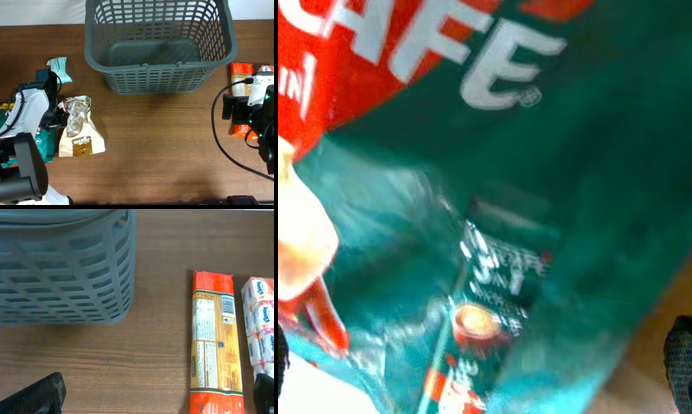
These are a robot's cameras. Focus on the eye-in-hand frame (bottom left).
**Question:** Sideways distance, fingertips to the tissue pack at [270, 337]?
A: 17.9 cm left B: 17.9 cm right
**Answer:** B: 17.9 cm right

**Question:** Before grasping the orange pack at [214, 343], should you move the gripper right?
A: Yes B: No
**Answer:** A: Yes

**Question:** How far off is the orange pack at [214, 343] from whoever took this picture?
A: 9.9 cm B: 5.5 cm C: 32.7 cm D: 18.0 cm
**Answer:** C: 32.7 cm

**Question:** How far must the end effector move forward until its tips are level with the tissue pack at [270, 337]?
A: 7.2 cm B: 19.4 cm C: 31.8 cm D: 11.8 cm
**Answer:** B: 19.4 cm

